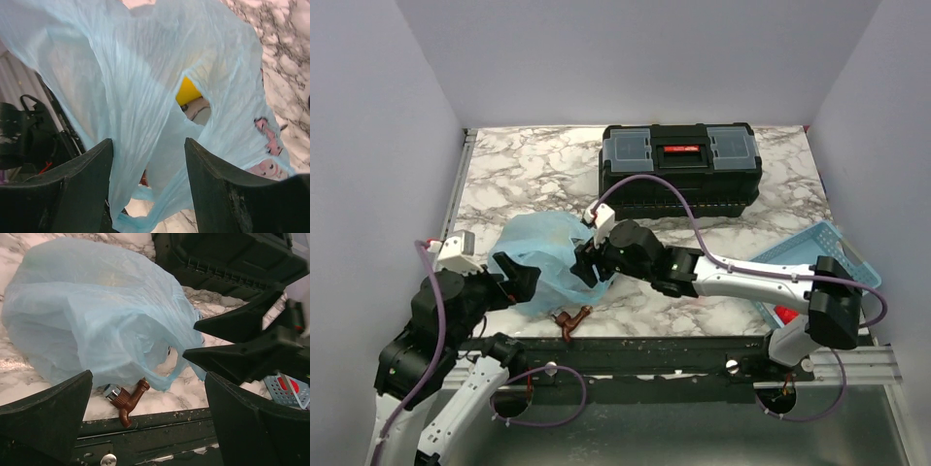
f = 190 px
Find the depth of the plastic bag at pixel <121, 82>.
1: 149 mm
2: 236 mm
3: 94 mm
1
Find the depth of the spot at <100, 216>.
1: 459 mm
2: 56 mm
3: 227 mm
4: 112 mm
4
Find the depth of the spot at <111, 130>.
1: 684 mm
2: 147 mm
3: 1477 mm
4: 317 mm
2
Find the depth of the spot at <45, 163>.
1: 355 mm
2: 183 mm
1
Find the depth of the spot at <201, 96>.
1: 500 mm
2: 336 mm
2
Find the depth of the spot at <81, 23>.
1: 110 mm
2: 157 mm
2
